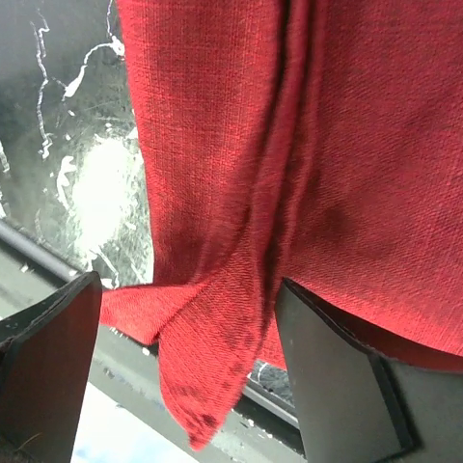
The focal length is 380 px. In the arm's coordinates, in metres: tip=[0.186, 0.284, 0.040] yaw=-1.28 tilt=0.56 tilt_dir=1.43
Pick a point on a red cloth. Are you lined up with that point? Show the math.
Red cloth: at (315, 134)
Going straight down, the gripper lands at: (195, 270)
Offset right in the picture ≈ 0.034 m
Offset up in the picture ≈ 0.060 m
Picture right, in the arm's axes = (cos(yaw), sin(yaw)) = (cos(-1.28), sin(-1.28)) = (0.287, -0.958)
Picture up, in the arm's axes = (-sin(yaw), cos(yaw)) = (0.958, 0.287)
Move = offset right × picture right + offset up × picture up = 0.034 × (0.287, -0.958) + 0.060 × (0.958, 0.287) = (0.067, -0.015) m
New position = tip + move = (0.186, 0.284) + (0.067, -0.015) = (0.253, 0.269) m
Distance to move = √(0.067² + (-0.015)²) = 0.069 m
Lined up (within 0.02 m)? 0.069 ≥ 0.02, so no
